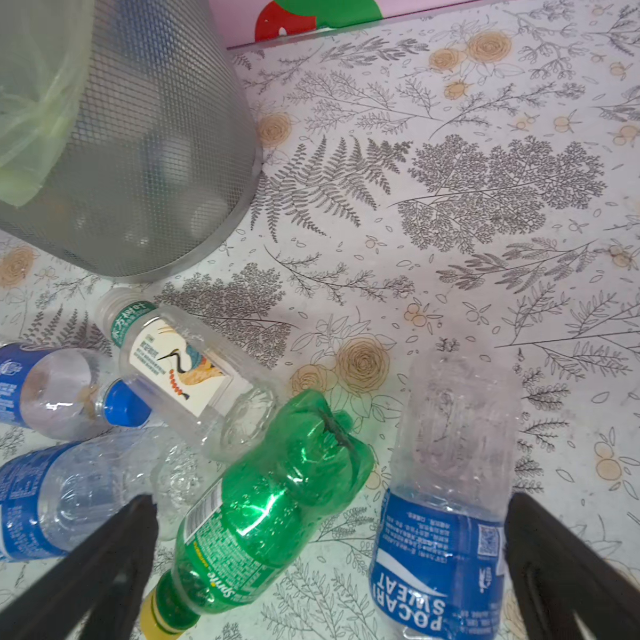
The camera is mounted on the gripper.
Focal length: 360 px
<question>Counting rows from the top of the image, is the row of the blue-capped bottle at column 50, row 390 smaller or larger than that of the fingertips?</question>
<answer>smaller</answer>
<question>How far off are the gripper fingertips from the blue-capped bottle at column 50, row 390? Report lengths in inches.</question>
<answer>9.6 inches</answer>
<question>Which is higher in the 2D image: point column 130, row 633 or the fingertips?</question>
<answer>the fingertips</answer>
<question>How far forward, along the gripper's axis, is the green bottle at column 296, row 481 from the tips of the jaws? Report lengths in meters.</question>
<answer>0.065 meters</answer>
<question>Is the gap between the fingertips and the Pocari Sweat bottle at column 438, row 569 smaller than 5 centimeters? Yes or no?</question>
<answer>no</answer>
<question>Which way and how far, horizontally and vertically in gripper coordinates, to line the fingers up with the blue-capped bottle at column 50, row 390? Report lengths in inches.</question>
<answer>left 7.5 inches / down 2.7 inches</answer>
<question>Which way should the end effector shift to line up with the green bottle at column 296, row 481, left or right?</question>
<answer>left</answer>
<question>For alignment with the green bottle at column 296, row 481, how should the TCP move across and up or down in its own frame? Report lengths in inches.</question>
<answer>left 0.6 inches / down 2.6 inches</answer>
